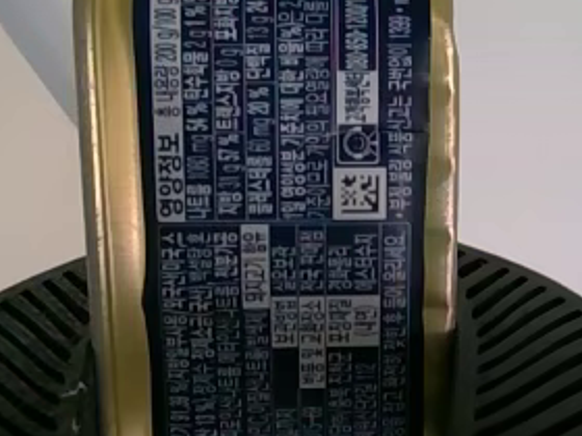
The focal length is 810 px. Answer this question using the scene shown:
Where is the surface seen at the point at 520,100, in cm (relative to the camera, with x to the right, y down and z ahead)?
(18.9, -9.6, 66.0)

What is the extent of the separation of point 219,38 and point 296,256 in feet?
0.094

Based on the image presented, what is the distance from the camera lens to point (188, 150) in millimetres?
101

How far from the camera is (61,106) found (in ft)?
2.371

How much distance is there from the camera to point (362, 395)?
0.106 m

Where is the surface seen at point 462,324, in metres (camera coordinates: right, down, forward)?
(0.023, 0.014, 0.107)

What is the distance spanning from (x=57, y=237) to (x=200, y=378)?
0.585m

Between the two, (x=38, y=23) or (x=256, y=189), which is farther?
(x=38, y=23)

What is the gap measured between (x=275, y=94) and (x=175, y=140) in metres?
0.013

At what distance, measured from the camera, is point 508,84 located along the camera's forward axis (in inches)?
25.50

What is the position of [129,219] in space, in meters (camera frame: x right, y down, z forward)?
(-0.020, 0.000, 0.102)

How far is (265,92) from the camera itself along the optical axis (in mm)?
101

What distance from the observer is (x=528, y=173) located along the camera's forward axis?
72.8 centimetres

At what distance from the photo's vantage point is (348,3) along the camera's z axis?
100 millimetres

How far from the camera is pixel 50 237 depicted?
0.657 metres

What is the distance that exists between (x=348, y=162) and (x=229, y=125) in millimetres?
15

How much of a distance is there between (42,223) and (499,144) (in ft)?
1.271

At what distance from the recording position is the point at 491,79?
25.53 inches
